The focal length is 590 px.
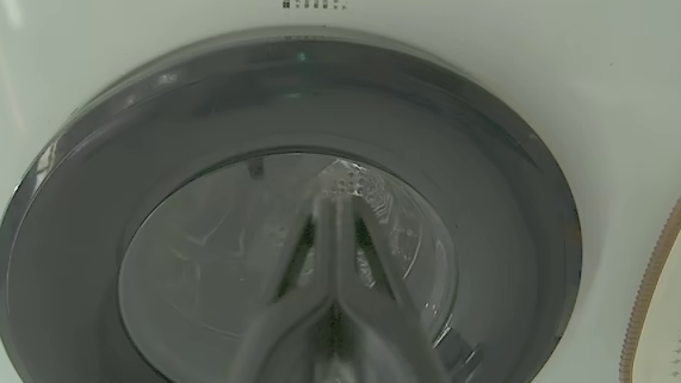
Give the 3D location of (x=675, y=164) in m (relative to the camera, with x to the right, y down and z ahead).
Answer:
(0.272, -0.023, 0.488)

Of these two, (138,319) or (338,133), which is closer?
(338,133)

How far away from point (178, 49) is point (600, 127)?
0.321 meters

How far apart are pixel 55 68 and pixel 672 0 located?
16.99 inches

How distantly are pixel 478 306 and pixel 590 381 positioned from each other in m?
0.195

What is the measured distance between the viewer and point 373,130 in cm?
40.6

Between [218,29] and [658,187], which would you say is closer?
[218,29]

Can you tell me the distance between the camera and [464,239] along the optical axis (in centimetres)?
46.9

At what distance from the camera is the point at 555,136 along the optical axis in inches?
18.07

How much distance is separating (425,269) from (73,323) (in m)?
0.299

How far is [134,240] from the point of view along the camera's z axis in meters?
0.446

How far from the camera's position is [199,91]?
0.365 meters

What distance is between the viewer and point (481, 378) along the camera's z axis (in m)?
0.534

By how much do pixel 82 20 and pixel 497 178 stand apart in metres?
0.304

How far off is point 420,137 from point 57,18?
9.93 inches

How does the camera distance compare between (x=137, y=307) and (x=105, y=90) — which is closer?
(x=105, y=90)

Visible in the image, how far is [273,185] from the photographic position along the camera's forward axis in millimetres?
492

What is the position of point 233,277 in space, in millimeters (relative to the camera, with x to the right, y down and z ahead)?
(-100, 77, 529)

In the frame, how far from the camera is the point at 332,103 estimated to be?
0.387 metres

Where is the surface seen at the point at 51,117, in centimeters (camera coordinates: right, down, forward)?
(-20.2, -5.2, 39.9)

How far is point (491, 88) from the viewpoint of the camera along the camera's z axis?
435 millimetres
